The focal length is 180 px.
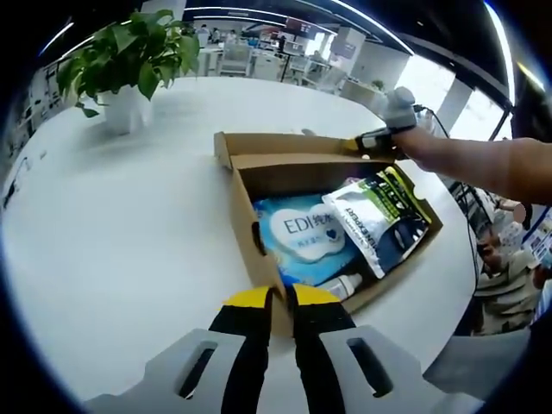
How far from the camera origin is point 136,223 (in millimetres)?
188

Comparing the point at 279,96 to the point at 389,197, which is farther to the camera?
the point at 279,96

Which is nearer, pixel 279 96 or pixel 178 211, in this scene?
pixel 178 211

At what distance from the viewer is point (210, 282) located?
178 millimetres

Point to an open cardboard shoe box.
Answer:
[244, 191]

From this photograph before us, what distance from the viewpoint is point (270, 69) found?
2309 millimetres

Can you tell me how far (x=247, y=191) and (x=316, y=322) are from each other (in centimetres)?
15.4

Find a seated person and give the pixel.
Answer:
(500, 267)

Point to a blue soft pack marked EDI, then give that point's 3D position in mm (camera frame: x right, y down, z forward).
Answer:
(302, 235), at (23, 34, 207)

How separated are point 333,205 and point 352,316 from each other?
5.65 inches

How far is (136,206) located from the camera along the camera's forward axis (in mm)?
203

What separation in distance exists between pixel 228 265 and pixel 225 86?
27.60 inches

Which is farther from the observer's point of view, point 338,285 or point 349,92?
point 349,92

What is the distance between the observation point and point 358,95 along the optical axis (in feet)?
11.143

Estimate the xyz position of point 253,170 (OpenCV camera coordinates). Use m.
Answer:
(-0.029, -0.035, 0.176)

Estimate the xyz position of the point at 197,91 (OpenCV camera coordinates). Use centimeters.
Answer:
(-31.2, -41.4, 51.7)

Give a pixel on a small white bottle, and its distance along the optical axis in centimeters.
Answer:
(343,284), 18.1 centimeters

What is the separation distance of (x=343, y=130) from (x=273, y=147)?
353 millimetres

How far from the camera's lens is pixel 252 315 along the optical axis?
0.075m

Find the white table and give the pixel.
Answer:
(121, 224)

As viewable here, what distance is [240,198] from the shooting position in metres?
0.154

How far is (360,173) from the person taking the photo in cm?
25.4

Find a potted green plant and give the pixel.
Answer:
[129, 65]
